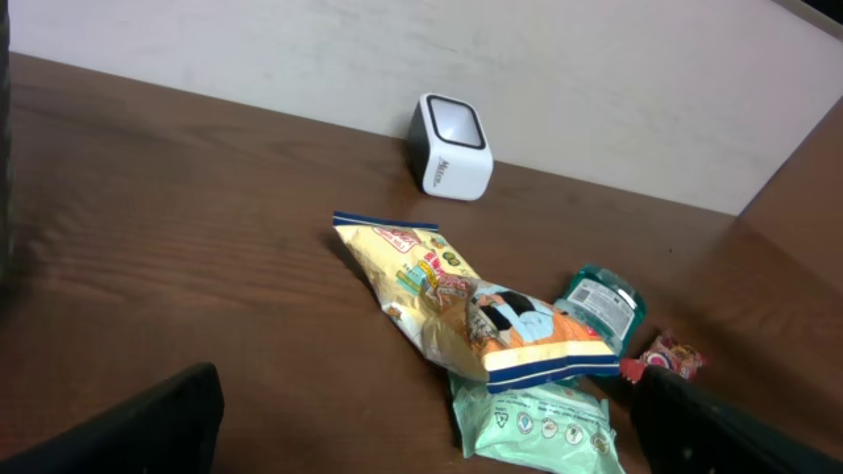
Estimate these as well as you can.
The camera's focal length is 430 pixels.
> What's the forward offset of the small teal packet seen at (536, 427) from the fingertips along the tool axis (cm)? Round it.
Approximately 11 centimetres
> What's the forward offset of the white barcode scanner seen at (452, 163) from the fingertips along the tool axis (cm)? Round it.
Approximately 41 centimetres
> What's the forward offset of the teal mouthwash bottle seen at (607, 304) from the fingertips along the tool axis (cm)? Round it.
Approximately 25 centimetres
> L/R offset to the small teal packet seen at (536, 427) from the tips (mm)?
Right by 70 millimetres
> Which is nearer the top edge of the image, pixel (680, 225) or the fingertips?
Pixel (680, 225)
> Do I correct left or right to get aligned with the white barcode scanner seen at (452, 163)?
Right
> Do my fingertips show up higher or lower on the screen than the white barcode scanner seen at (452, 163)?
Lower
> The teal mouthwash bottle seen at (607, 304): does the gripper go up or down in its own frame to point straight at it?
Down
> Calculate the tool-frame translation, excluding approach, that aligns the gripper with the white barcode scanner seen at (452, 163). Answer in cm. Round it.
Right by 3 centimetres and down by 7 centimetres
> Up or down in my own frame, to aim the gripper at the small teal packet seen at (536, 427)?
Down
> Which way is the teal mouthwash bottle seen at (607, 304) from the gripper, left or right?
Right
